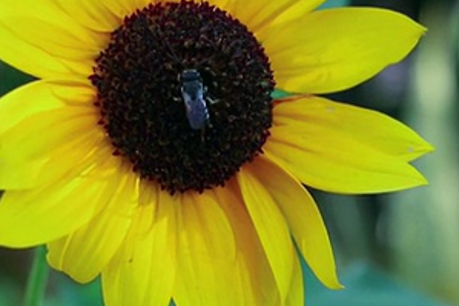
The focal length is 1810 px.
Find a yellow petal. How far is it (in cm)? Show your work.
Location: (344, 146)
Edge pixels: (270, 129), (425, 180)
Size in pixels = sqrt((425 - 270)^2 + (180 - 129)^2) = 163 px
Actual size: about 2.7 cm
Distance = focal length * actual size / size in pixels = 1810 * 2.7 / 163 = 30.0 cm
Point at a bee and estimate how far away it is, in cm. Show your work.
Location: (194, 99)
Edge pixels: (189, 69), (200, 129)
Size in pixels = sqrt((200 - 189)^2 + (129 - 69)^2) = 61 px
Actual size: about 1.0 cm
Distance = focal length * actual size / size in pixels = 1810 * 1.0 / 61 = 29.7 cm
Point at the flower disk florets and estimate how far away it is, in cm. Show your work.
Location: (165, 103)
Edge pixels: (151, 5), (218, 185)
Size in pixels = sqrt((218 - 151)^2 + (185 - 5)^2) = 192 px
Actual size: about 3.2 cm
Distance = focal length * actual size / size in pixels = 1810 * 3.2 / 192 = 30.2 cm
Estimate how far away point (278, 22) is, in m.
0.307
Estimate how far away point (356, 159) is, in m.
0.301
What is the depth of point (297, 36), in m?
0.307
